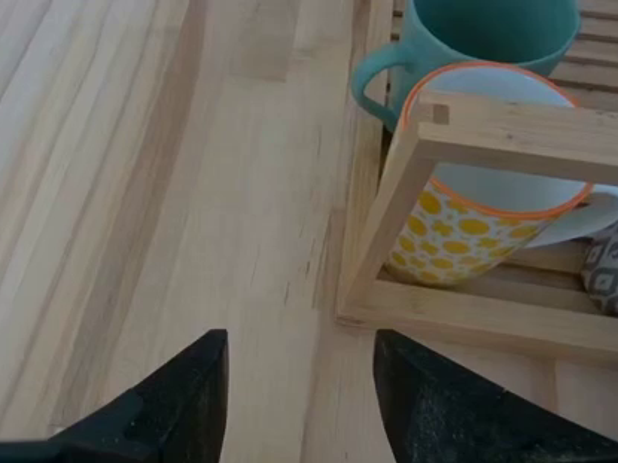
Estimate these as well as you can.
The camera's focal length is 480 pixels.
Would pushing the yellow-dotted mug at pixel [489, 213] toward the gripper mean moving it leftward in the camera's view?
yes
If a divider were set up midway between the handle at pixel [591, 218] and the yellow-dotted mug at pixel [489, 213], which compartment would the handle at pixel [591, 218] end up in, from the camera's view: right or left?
right
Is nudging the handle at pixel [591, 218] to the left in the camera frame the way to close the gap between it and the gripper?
yes
